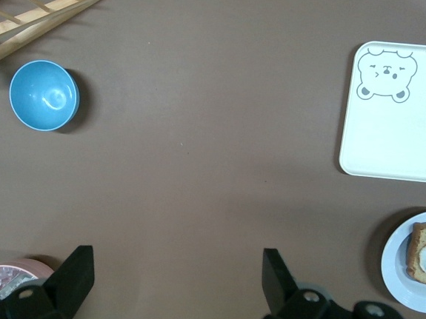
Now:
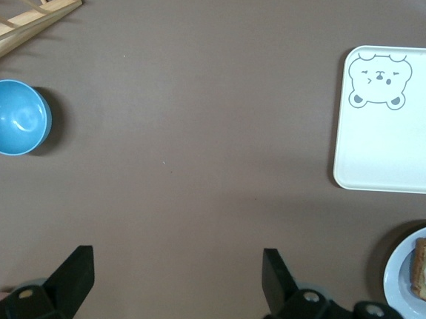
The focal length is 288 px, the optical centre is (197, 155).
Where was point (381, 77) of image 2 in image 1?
[388, 71]
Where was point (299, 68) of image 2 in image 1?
[311, 60]
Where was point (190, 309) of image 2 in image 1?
[199, 282]
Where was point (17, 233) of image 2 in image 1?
[41, 205]
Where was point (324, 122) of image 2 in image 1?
[333, 112]
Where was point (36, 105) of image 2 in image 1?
[66, 85]
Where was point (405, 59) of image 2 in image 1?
[411, 55]
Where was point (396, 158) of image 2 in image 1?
[398, 148]
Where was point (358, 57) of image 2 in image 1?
[368, 52]
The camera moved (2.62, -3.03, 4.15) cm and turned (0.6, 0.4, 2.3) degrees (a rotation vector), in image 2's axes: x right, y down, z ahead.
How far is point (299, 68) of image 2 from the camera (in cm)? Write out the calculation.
Same point in image 1: (311, 60)
Lens distortion: small
Without the rotation = (311, 60) rotated by (-0.6, -0.4, -2.3) degrees = (304, 59)
Shift in y = 59 - 68 = -9 px, too small to triangulate
Depth ~ 53.5 cm
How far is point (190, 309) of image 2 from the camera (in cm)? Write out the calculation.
Same point in image 1: (199, 282)
Lens distortion: small
Without the rotation = (199, 282) rotated by (-0.6, -0.4, -2.3) degrees = (202, 285)
Shift in y = 285 - 309 = -24 px
Pixels from centre = 285 - 155 = 130 px
Depth = (focal length * move down - pixels from centre * move ahead) / shift = (288 * (-3.03) - 130 * 4.15) / (-24) = (-872.64 - 539.5) / (-24) = -1412.14 / (-24) = 58.8 cm
